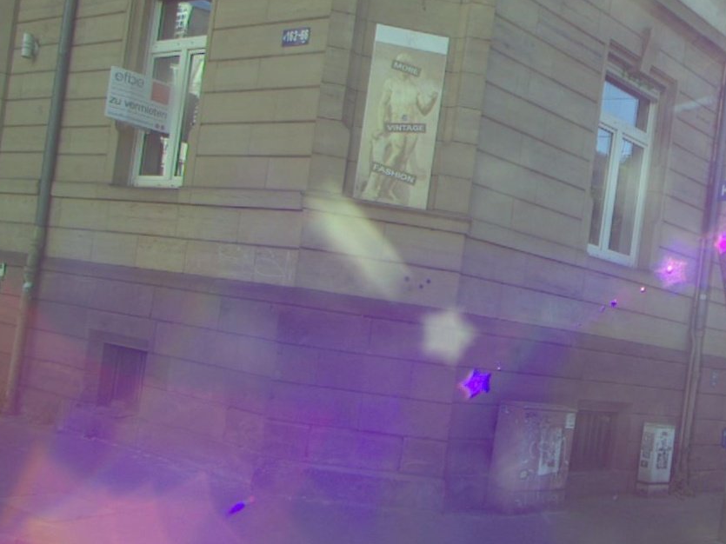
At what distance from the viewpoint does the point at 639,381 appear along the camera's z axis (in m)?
9.39

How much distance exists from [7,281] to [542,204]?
6.29 meters

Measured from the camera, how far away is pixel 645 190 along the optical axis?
9844 millimetres

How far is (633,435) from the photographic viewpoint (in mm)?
9347

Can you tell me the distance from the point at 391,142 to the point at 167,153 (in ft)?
16.1

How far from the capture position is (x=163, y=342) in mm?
8957

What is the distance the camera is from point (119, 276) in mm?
9576

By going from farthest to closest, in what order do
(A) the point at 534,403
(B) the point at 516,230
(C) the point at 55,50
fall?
(C) the point at 55,50, (B) the point at 516,230, (A) the point at 534,403

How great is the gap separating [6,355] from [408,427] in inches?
213

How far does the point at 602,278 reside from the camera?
29.6ft

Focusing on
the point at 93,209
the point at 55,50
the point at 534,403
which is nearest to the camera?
the point at 534,403

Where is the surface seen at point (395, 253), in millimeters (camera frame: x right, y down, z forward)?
(303, -152, 7650)

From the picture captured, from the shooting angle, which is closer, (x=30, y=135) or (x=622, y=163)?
(x=622, y=163)

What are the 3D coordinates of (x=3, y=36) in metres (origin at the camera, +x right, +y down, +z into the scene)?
(-4.10, -2.64, 11.56)

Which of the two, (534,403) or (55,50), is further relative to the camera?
(55,50)

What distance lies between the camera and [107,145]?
10183mm

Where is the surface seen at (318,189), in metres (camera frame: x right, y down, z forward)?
(-0.34, -0.67, 7.68)

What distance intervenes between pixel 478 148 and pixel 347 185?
119 centimetres

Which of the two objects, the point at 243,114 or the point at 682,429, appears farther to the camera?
the point at 682,429

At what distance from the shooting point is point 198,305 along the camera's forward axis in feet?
28.3

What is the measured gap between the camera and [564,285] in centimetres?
864

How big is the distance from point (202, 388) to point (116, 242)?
216 centimetres

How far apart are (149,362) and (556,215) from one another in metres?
4.49
